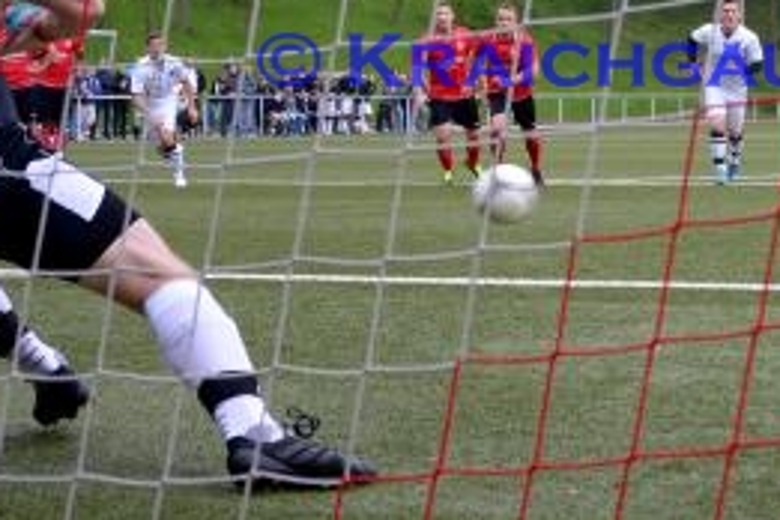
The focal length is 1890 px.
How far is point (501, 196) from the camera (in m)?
7.660
